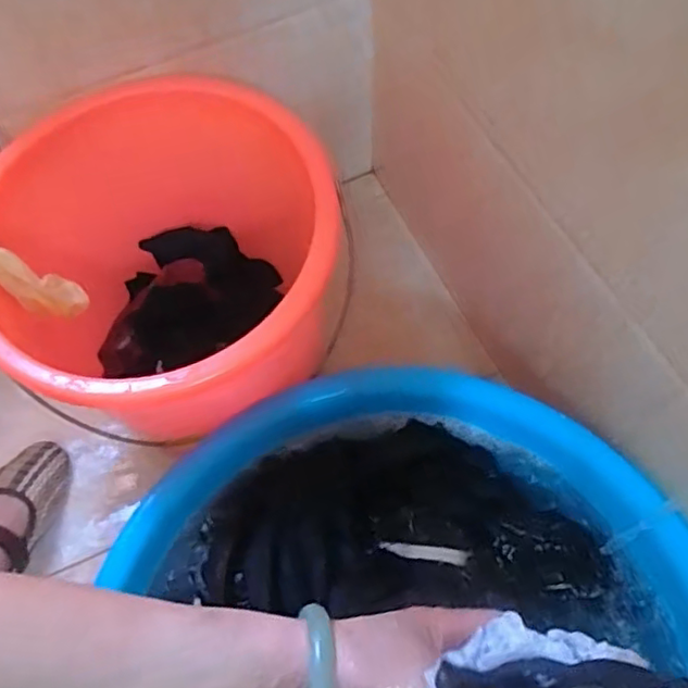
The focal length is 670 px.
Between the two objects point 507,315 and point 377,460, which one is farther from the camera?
point 507,315

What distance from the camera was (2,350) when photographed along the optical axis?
498mm

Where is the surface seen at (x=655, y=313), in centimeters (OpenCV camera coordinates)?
(21.9, -2.2, 47.7)

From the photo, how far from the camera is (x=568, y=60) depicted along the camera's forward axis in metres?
0.434

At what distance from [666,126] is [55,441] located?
69.3 centimetres

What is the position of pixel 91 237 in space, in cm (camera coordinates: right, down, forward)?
(-25.8, -10.9, 67.2)

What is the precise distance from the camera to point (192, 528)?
0.581m

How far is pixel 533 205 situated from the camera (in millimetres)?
570

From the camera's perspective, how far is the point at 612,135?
43.2cm

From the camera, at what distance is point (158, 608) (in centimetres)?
33.9

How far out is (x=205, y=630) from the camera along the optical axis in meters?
0.336

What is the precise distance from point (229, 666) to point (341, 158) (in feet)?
2.143

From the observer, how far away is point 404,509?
1.889 feet

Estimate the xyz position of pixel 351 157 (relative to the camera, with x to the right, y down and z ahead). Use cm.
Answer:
(0.9, -24.1, 85.4)

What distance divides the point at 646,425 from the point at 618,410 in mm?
30

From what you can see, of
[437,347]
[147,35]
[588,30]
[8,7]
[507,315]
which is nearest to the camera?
[588,30]

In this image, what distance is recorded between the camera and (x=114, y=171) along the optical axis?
0.622 metres

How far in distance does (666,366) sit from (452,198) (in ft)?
1.144

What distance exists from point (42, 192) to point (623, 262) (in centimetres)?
50.7

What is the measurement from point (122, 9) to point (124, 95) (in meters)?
0.077

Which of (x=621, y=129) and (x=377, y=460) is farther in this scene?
(x=377, y=460)

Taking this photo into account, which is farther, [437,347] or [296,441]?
[437,347]

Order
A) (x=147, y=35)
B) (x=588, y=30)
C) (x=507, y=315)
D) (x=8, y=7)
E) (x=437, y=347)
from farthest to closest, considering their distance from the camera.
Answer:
(x=437, y=347), (x=507, y=315), (x=147, y=35), (x=8, y=7), (x=588, y=30)
